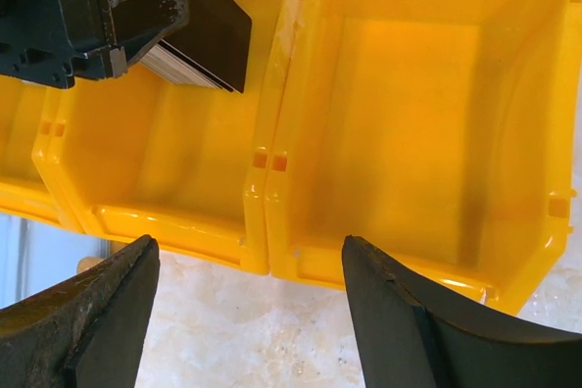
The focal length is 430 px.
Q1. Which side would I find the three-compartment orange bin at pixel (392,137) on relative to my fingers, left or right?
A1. Right

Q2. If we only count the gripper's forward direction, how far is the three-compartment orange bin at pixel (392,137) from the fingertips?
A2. 0.107 meters

